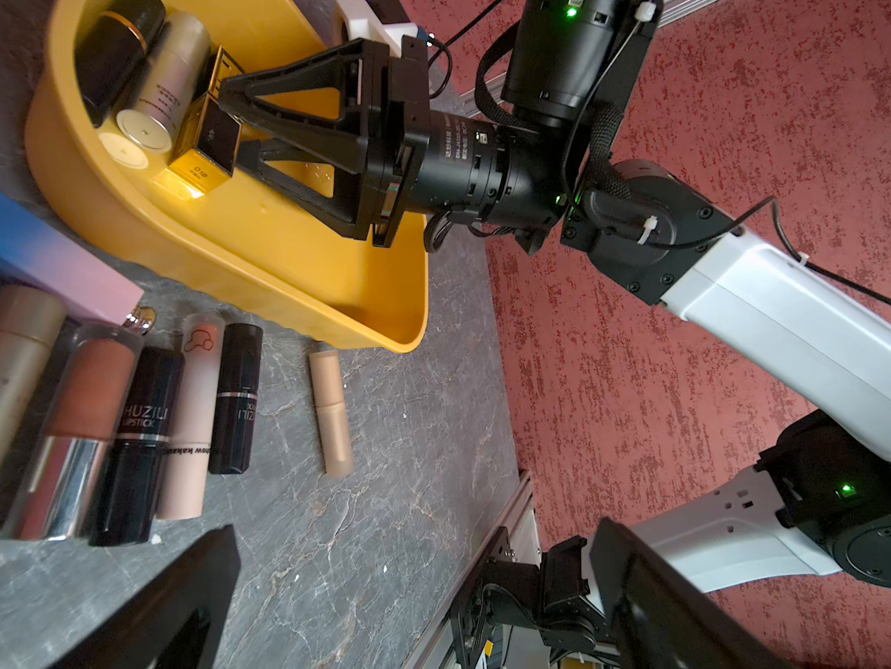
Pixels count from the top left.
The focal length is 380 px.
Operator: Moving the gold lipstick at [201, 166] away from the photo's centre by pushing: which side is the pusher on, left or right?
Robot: right
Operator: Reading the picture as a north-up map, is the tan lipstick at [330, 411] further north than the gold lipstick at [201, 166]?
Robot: no
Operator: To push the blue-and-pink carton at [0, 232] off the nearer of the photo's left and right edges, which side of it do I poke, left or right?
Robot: right
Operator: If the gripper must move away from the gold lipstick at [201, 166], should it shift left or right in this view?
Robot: right
